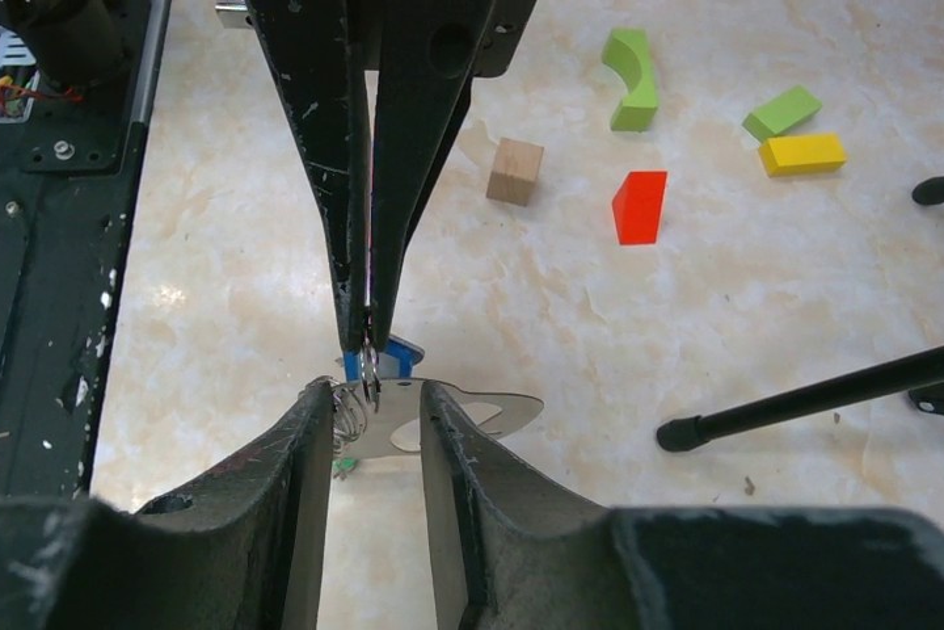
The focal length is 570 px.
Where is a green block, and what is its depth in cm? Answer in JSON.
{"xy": [791, 108], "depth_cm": 41.1}
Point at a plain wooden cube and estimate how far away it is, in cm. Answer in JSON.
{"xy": [517, 163], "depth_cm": 37.3}
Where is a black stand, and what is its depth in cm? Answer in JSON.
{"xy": [918, 370], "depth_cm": 22.6}
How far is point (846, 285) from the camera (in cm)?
37.2
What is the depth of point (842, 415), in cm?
34.0
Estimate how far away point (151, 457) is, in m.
0.332
